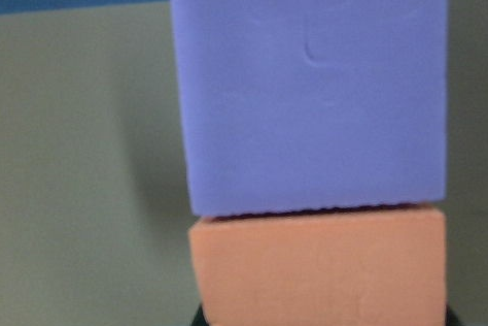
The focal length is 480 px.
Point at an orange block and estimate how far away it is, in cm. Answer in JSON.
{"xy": [320, 317], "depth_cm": 11.3}
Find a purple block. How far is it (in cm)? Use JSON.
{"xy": [313, 69], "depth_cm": 10.1}
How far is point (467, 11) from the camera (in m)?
0.164
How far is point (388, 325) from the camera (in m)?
0.112
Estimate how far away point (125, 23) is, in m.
0.166
